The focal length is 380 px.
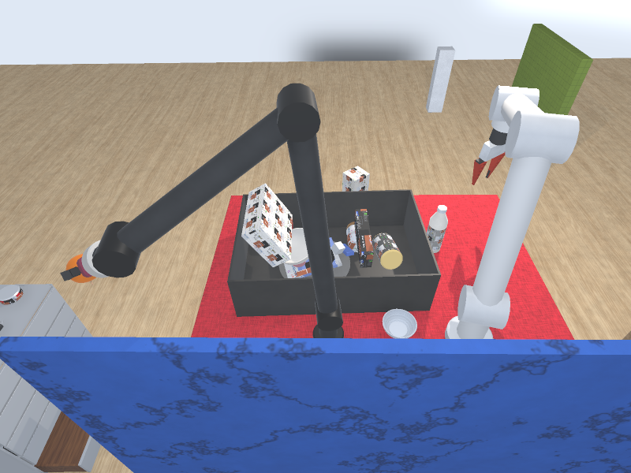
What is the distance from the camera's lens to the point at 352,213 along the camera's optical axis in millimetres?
1422

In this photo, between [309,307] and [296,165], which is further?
[309,307]

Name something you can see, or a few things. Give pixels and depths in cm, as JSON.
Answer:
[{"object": "bottle", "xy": [437, 228], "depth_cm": 128.6}, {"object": "can", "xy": [386, 251], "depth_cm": 109.4}, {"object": "box", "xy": [364, 238], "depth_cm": 121.9}]

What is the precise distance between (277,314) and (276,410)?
0.609 meters

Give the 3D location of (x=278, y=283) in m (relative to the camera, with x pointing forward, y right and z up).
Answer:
(1.077, -0.104, -0.132)

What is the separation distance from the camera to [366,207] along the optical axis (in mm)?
1406

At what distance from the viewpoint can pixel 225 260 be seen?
53.42 inches

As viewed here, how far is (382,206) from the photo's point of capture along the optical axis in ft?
4.610

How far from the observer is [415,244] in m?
1.310

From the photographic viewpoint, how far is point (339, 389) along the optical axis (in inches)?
20.60

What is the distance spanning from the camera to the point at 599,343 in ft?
1.511

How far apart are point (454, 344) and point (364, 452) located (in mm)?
369

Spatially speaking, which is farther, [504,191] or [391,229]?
[391,229]

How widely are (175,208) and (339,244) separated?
2.203 ft

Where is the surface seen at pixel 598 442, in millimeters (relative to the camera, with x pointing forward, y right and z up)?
(648, 480, -350)

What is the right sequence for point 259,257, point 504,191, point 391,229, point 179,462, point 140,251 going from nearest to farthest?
point 140,251
point 179,462
point 504,191
point 259,257
point 391,229

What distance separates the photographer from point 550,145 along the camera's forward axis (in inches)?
29.52

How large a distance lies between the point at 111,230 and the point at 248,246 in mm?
747
